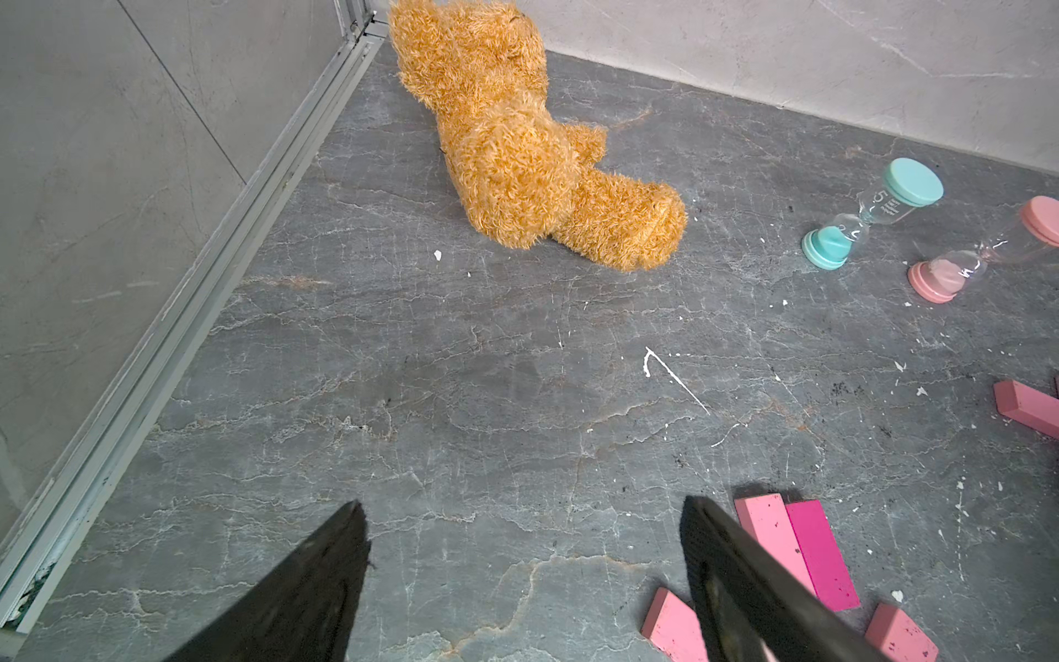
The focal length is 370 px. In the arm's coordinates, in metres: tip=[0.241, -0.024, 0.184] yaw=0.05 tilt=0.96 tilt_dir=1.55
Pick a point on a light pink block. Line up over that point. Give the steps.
Light pink block: at (670, 630)
Going straight down, the gripper lands at: (501, 528)
Error right in the image: about 0.105 m
Error up in the image: about -0.052 m
Image right, in the arm's axes = (cos(yaw), sin(yaw)) = (cos(0.05), sin(0.05)) = (0.999, 0.050)
Image up, in the arm's axes = (-sin(yaw), cos(yaw)) = (-0.050, 0.999)
Move = error right * image right + error up * image up = 0.105 * (0.999, 0.050) + (-0.052) * (-0.050, 0.999) = (0.107, -0.047) m
New position = tip + move = (0.241, -0.024) + (0.107, -0.047) = (0.348, -0.071) m
Distance to move = sqrt(0.107^2 + (-0.047)^2) = 0.117 m
Lined up before the move (within 0.02 m)? 0.117 >= 0.02, so no
